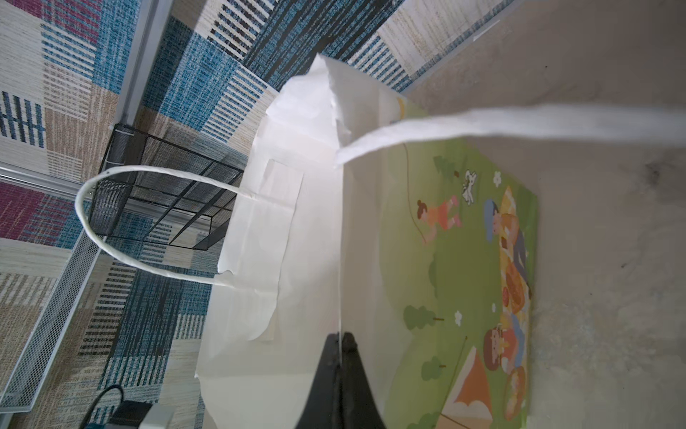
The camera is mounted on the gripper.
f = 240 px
pixel (x=596, y=382) depth: 0.207 metres
pixel (x=68, y=76) depth: 0.446 metres
pixel (x=164, y=118) depth: 0.548 metres
